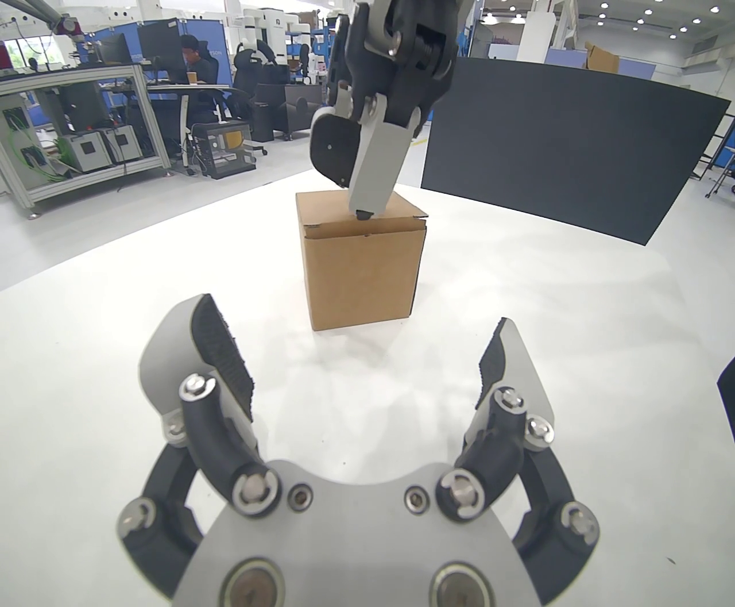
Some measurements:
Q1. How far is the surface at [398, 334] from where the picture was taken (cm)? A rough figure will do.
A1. 22 cm.

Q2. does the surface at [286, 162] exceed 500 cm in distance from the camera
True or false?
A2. False.

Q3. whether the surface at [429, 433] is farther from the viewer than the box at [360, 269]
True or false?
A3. False.

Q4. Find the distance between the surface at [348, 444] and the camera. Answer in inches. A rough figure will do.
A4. 6 in.

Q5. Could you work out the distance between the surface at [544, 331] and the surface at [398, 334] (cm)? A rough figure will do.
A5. 12 cm.

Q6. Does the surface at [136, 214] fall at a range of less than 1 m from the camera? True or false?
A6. False.

